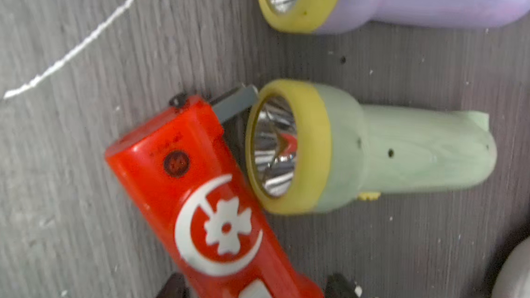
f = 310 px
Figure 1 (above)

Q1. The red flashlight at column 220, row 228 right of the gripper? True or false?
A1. false

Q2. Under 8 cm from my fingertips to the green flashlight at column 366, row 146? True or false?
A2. true

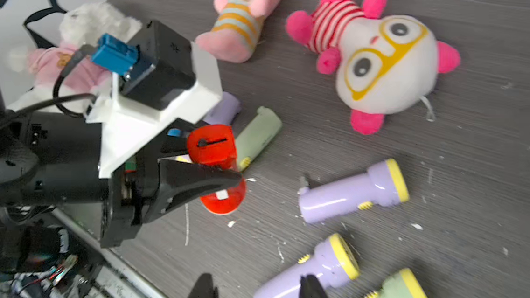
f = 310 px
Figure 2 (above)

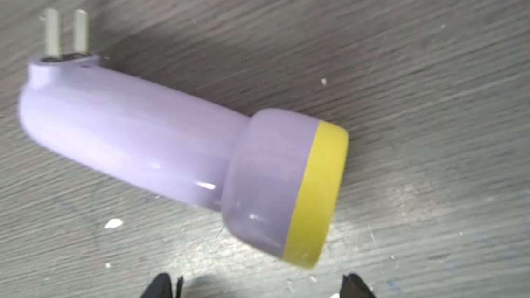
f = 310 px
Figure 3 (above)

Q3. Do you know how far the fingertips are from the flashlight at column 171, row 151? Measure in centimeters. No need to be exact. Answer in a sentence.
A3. From the fingertips, the distance to the flashlight at column 171, row 151 comes to 5 cm.

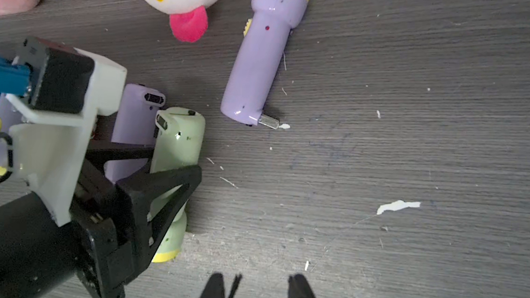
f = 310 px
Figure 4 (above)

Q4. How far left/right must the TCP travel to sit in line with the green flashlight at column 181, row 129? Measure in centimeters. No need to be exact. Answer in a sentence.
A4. Compared with the fingertips, the green flashlight at column 181, row 129 sits off to the side by 7 cm to the left.

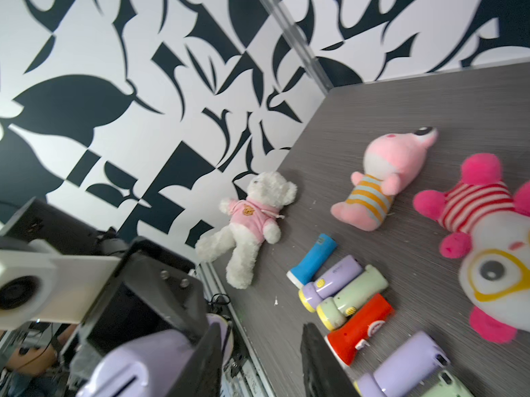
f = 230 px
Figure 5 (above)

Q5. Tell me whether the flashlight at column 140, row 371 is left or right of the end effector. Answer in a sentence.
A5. To center on the flashlight at column 140, row 371, the arm must translate left.

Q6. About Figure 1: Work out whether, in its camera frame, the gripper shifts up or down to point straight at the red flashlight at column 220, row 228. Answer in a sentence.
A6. To be aimed dead at the red flashlight at column 220, row 228, I should move in my camera view up.

